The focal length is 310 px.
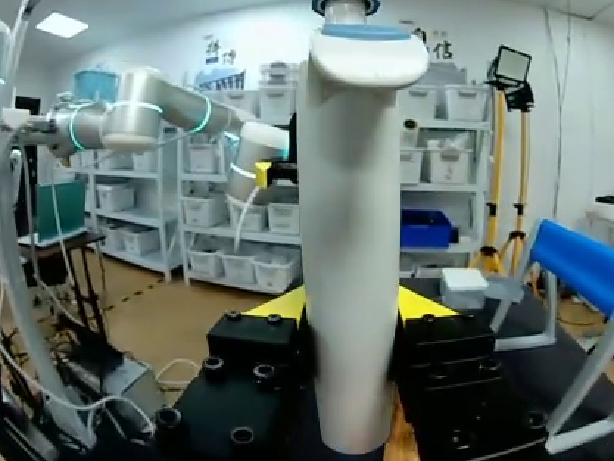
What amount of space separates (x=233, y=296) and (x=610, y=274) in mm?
2453

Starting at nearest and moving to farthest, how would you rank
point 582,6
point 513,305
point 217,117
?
point 513,305, point 217,117, point 582,6

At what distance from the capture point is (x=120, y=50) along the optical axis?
3.00m

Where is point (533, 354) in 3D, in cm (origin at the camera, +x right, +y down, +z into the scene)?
(41.5, 26.6, 44.9)

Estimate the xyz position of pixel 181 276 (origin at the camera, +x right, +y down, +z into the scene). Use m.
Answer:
(-1.194, 0.466, 2.787)

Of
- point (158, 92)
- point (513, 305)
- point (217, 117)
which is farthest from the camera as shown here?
point (217, 117)

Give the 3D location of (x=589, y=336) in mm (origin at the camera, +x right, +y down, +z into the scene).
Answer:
(1780, 834, 1329)

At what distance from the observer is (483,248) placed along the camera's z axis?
5.822ft

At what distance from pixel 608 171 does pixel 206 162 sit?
3631mm

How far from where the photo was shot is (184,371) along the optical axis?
1.50 metres

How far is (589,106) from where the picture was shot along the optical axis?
1761 millimetres

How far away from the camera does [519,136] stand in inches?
79.60

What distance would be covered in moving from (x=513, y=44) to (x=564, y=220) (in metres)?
1.66

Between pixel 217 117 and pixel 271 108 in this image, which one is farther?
pixel 271 108

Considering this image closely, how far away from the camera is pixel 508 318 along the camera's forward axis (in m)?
0.59

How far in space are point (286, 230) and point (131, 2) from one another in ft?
9.09

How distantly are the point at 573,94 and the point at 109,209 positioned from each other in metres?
4.62

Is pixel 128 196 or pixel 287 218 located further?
pixel 128 196

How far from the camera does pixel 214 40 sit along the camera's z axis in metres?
2.61

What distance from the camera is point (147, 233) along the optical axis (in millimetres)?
2892

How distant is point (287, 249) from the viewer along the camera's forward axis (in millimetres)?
2545

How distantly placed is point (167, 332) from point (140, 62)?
2986 mm

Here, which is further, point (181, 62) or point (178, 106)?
point (181, 62)
